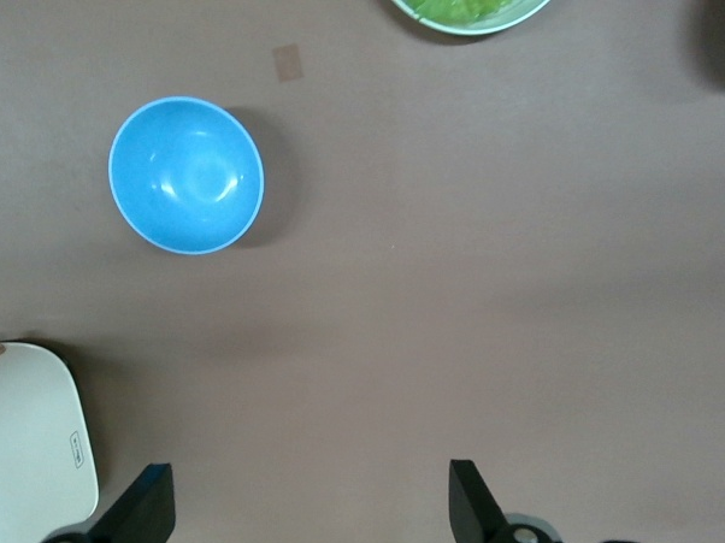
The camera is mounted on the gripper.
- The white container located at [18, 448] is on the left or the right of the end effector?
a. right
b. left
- b
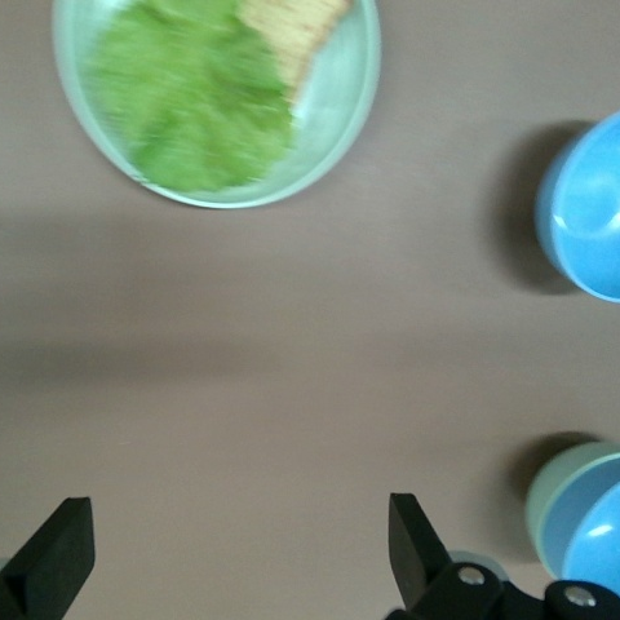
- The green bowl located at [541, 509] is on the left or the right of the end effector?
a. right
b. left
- a
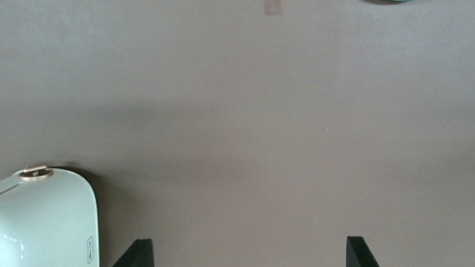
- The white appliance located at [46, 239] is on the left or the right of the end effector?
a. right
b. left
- b
